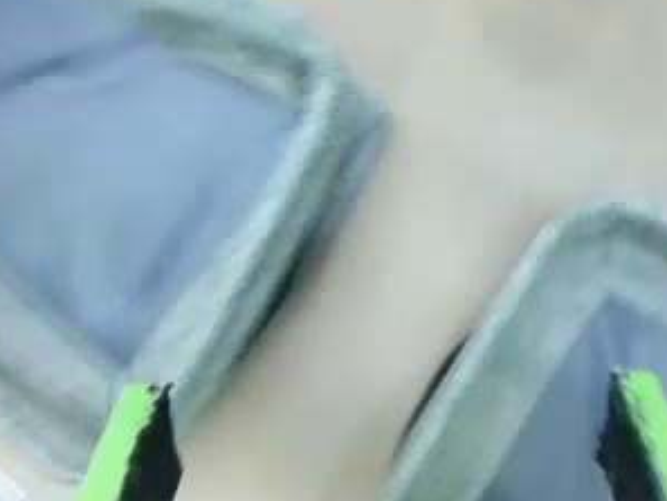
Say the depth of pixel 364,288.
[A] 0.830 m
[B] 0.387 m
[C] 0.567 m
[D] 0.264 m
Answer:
[B]
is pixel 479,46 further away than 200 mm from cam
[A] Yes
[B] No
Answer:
[A]
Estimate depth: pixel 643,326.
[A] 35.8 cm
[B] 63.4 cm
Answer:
[A]
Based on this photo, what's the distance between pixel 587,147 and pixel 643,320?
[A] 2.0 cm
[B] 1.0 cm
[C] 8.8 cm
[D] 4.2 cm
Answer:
[C]
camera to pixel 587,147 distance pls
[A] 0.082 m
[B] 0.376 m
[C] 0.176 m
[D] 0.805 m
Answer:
[B]
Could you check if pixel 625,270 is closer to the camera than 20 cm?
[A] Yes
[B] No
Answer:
[B]
